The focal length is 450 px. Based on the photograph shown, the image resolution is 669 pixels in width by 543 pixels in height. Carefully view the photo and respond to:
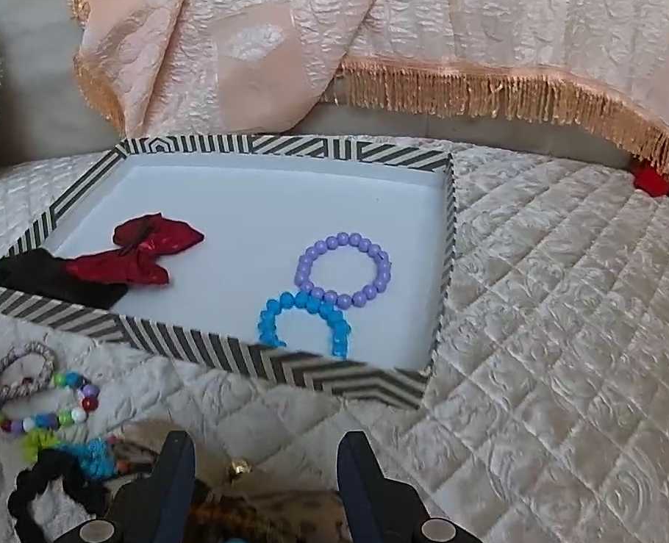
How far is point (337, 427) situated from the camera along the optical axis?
0.746 ft

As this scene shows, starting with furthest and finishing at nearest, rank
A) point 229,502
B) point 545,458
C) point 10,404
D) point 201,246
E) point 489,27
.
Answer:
point 489,27, point 201,246, point 10,404, point 545,458, point 229,502

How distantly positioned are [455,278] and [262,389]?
6.03 inches

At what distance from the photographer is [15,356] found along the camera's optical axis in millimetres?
261

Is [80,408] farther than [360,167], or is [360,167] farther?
[360,167]

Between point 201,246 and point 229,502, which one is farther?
point 201,246

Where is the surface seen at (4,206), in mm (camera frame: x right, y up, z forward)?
(-393, 93, 441)

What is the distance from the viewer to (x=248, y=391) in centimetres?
24.5

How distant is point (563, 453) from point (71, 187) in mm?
436

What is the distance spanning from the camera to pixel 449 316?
285 mm

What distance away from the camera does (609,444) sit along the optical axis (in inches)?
8.24

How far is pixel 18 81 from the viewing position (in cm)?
49.8

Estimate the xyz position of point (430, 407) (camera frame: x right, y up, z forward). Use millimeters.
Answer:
(54, -72, 236)

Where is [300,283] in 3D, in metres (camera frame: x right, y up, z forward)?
(-0.023, -0.008, 0.302)

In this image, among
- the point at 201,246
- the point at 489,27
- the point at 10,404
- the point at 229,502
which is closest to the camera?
the point at 229,502

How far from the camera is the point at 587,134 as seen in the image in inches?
17.84

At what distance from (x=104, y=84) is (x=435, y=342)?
48.3 centimetres

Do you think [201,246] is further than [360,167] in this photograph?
No

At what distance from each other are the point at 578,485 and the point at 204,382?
0.715 ft

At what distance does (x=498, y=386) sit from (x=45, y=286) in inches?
11.90

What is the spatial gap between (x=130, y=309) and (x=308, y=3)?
328 mm

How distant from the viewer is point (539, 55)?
382 mm

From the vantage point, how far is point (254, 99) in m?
0.451
